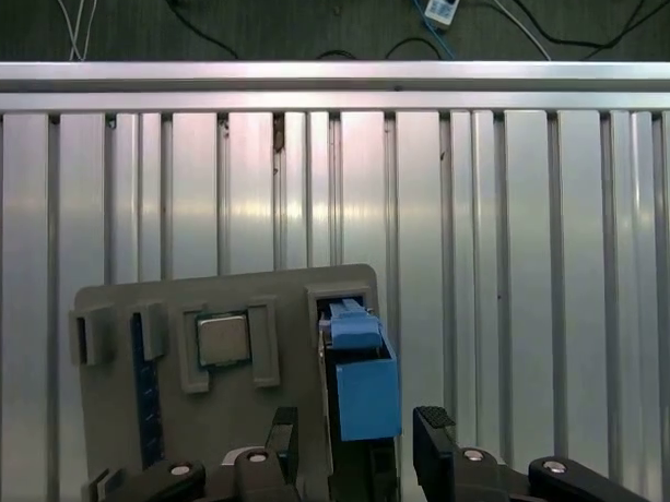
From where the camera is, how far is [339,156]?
315 mm

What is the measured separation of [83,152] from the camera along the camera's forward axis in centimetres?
30.5

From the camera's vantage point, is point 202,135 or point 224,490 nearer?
point 224,490

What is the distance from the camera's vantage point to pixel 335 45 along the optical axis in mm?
1169

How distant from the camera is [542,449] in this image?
1.010ft

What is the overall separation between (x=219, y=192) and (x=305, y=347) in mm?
126

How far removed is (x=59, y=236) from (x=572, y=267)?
1.211 feet

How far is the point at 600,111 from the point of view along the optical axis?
321mm

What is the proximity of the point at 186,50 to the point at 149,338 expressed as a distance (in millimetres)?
1101

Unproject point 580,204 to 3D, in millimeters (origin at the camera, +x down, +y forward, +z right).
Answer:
(-34, 316, 180)

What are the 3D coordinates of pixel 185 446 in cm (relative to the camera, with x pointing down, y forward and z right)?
(13.3, 29.1, -10.2)

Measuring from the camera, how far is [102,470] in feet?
0.94

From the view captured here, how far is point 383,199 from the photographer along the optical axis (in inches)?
12.25

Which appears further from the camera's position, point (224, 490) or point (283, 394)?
point (283, 394)

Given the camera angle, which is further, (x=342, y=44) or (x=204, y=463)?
(x=342, y=44)

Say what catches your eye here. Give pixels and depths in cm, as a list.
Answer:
- square processor chip [222, 339]: 28.5 cm

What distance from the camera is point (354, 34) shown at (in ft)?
3.84

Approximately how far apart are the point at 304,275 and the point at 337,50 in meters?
1.03
